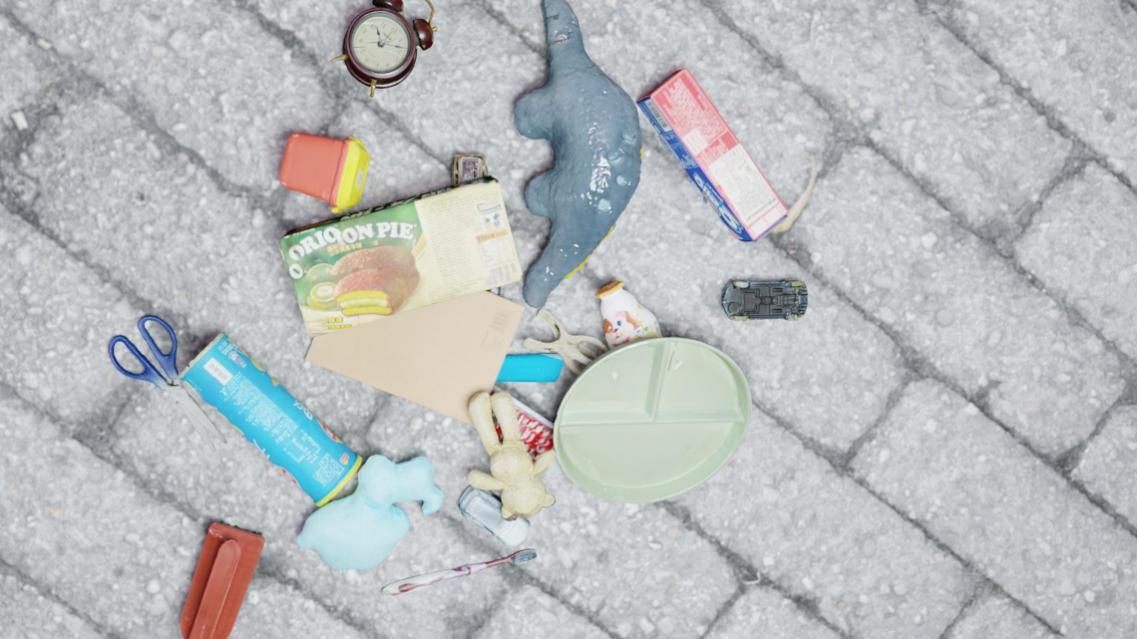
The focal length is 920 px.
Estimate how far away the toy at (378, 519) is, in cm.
103.8
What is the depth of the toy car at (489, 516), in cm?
106.4
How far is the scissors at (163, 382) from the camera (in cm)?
102.0
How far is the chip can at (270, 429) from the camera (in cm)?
100.6
